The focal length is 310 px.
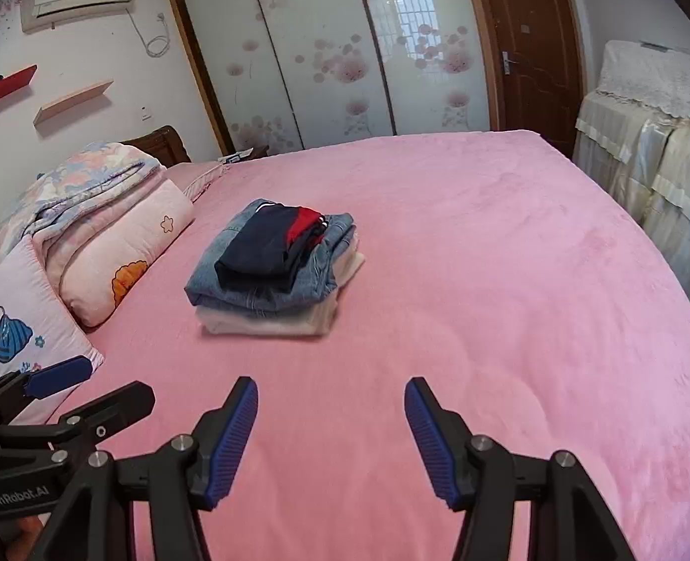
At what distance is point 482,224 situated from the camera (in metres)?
0.644

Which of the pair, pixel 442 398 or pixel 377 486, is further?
pixel 442 398

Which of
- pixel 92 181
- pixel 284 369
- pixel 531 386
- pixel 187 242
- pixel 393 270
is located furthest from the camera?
pixel 187 242

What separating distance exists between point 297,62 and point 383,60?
595 mm

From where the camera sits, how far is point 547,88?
184.0 centimetres

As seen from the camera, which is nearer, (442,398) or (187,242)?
(442,398)

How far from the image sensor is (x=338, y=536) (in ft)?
0.797

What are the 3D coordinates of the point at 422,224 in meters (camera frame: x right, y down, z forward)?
(0.181, -0.132, 0.691)

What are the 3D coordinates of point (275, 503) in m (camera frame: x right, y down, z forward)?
(-0.080, 0.263, 0.284)

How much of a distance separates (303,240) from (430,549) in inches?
18.38

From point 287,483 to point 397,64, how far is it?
217.8 cm

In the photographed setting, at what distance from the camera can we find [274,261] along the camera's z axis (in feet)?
1.462

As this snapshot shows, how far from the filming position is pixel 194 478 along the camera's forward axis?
0.061m

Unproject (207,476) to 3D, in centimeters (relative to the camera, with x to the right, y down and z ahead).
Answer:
(-3.6, 5.2, 6.3)

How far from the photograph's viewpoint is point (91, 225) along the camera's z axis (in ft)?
2.105

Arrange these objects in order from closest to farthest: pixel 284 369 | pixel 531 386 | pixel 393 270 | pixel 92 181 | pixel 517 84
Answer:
pixel 531 386, pixel 284 369, pixel 393 270, pixel 92 181, pixel 517 84

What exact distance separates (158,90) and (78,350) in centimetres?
188.3

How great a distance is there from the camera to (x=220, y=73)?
1842mm

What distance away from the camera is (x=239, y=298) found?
1.584 ft

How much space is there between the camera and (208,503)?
5.7 cm

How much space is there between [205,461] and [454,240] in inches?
24.79

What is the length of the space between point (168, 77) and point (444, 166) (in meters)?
2.003

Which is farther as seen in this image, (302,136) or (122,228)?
(302,136)
